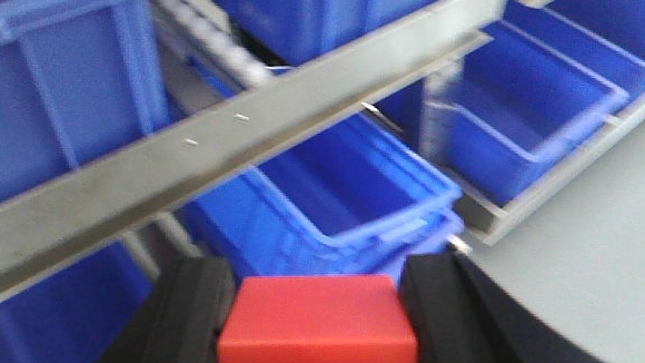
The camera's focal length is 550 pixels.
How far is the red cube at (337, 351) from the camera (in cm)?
9.2
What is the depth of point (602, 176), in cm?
173.4
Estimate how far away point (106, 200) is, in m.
0.501
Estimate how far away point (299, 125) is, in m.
0.623
